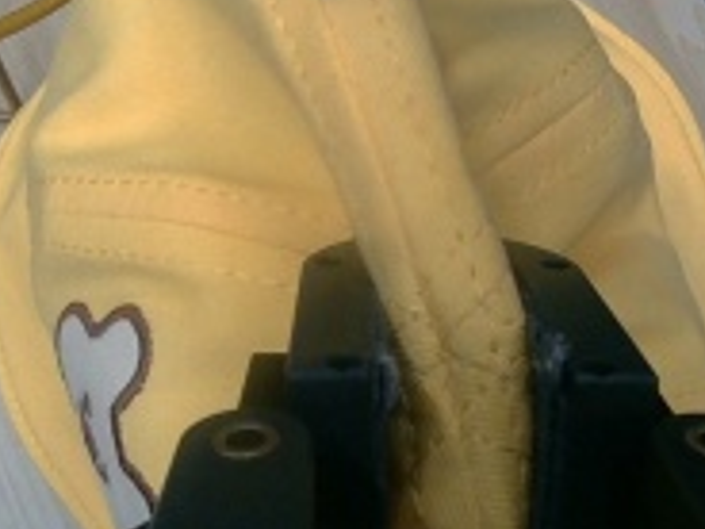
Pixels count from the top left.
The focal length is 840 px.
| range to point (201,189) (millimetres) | 120 |
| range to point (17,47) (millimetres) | 376 |
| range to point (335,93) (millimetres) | 89 |
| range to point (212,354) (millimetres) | 113 |
